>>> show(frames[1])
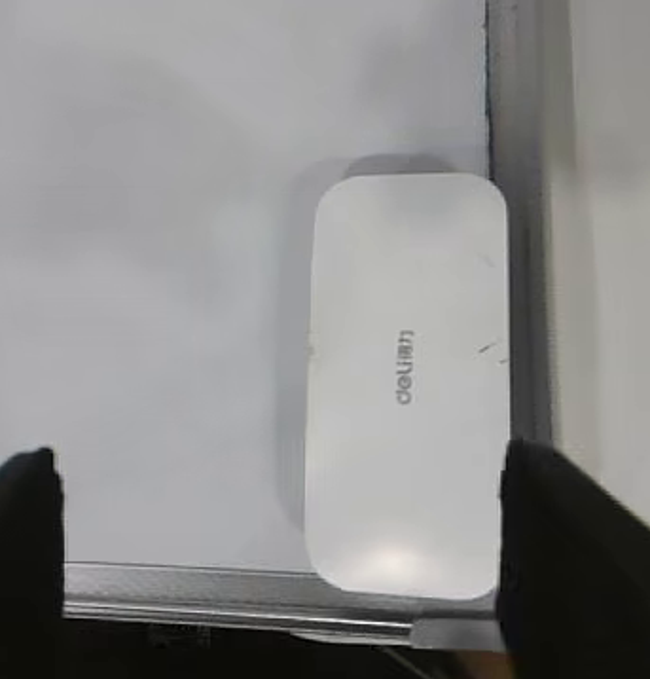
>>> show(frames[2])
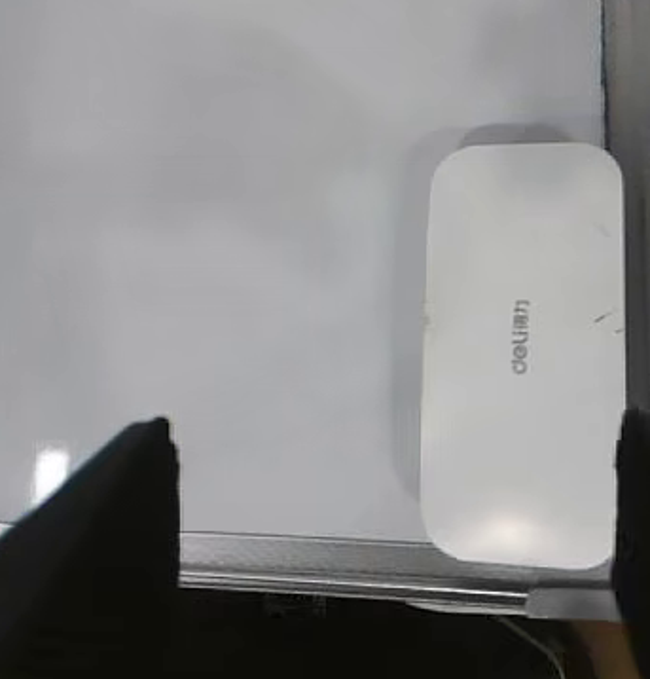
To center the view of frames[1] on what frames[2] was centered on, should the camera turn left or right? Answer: left
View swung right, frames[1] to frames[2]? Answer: no
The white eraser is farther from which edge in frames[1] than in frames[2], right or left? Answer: right
